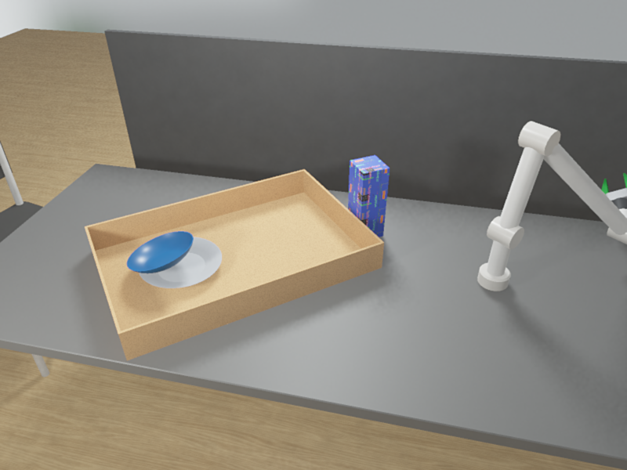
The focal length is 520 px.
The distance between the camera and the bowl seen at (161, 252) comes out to 1.25 metres.
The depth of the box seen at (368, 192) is 1.25 metres.
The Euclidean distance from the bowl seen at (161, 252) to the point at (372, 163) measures 0.55 metres.
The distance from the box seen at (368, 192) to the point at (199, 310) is 0.49 metres.
